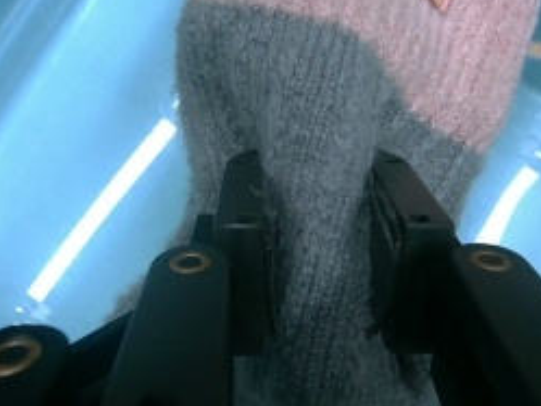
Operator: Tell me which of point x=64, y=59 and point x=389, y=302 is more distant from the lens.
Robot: point x=64, y=59
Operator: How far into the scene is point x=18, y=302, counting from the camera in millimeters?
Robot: about 178 mm
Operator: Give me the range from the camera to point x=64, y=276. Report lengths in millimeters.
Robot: about 179 mm
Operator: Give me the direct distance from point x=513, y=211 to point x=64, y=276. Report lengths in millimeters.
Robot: about 171 mm
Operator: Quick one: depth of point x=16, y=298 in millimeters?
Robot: about 179 mm
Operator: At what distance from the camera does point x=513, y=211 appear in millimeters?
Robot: about 174 mm
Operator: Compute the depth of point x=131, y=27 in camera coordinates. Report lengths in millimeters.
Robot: about 186 mm
